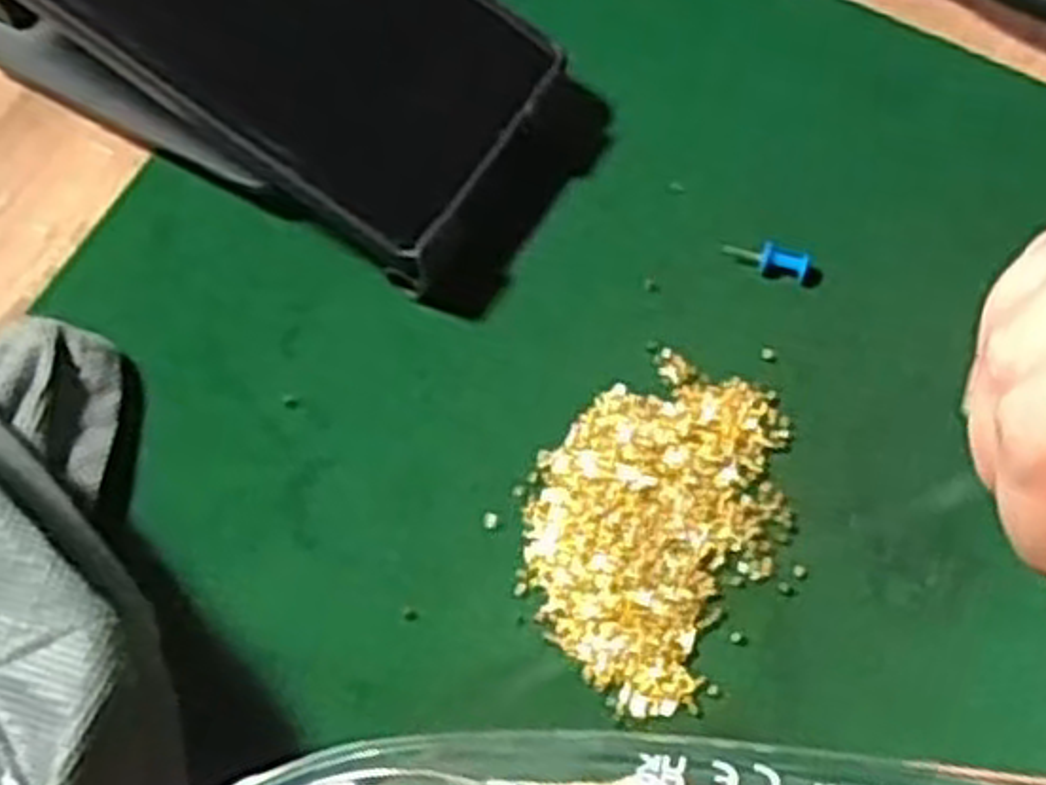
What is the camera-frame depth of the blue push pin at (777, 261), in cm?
35.0
